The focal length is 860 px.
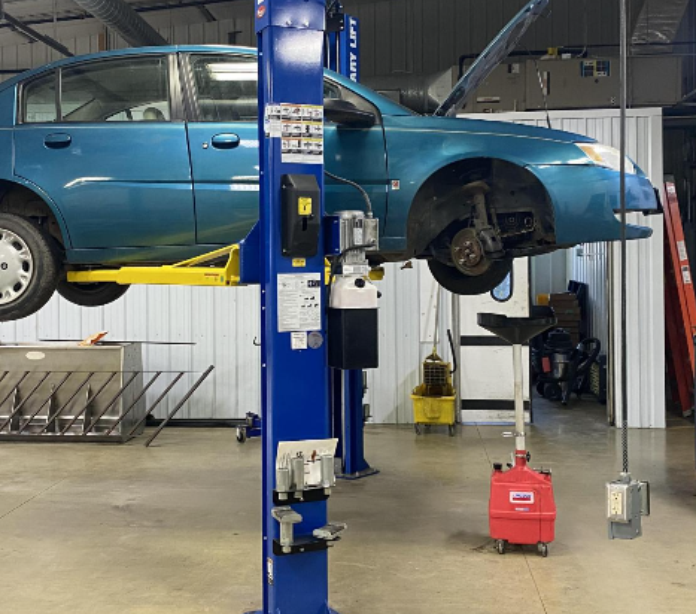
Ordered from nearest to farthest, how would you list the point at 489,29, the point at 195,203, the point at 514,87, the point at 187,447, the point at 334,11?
the point at 195,203 → the point at 334,11 → the point at 187,447 → the point at 514,87 → the point at 489,29

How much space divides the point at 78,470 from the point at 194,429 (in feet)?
6.69

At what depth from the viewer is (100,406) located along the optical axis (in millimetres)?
8345

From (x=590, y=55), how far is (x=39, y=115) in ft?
24.4

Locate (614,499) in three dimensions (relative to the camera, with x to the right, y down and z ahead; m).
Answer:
(0.93, 0.67, 3.02)

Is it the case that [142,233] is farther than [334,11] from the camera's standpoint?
No

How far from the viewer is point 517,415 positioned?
185 inches

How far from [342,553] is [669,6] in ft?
25.5

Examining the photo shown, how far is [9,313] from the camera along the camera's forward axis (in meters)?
4.10

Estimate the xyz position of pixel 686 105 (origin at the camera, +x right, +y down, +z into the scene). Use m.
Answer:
(3.56, -2.12, 9.22)

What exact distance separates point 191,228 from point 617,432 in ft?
19.2

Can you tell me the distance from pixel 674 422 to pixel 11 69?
10.4m

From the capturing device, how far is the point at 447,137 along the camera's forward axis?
4276 millimetres

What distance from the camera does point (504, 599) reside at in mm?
3945

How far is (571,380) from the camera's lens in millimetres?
10477

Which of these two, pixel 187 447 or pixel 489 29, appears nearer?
pixel 187 447

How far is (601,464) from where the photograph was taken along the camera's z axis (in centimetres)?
702

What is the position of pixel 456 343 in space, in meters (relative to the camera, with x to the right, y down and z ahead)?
(1.12, 0.38, 8.90)

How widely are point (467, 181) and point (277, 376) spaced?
1.71 meters

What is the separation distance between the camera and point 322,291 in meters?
3.66

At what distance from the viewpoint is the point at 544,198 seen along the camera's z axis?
443cm

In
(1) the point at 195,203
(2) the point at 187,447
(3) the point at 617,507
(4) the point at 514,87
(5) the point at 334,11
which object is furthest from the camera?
(4) the point at 514,87

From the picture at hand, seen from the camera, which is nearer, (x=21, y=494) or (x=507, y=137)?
(x=507, y=137)
